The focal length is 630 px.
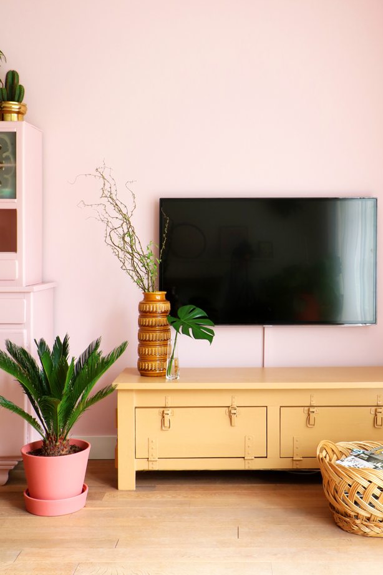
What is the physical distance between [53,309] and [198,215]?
95 cm

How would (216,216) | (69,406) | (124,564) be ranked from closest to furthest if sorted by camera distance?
(124,564)
(69,406)
(216,216)

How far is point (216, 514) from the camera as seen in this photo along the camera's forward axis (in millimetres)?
2703

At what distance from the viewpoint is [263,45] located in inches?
133

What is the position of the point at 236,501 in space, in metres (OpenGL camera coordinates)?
(0.20, -0.97, -2.86)

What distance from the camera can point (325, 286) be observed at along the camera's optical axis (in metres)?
3.37

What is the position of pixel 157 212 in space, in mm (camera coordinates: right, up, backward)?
(-186, 411, -3435)

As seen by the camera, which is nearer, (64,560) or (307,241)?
(64,560)

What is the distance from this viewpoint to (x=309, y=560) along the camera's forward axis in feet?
7.44

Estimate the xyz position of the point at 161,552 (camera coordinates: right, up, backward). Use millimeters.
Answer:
(-113, -989, -2355)

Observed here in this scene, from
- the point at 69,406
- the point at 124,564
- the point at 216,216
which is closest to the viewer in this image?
the point at 124,564

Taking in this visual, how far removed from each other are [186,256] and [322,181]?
85 cm

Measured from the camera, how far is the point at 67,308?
347 centimetres

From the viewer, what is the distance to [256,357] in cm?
346

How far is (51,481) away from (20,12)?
2441 mm

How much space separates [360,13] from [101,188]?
5.56 feet

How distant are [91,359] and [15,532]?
765mm

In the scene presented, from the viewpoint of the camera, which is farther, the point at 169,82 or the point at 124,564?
the point at 169,82

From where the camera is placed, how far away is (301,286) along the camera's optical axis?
3.37 metres

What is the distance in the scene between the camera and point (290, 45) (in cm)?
338

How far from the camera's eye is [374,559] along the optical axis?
2284mm

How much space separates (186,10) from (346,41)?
89 cm
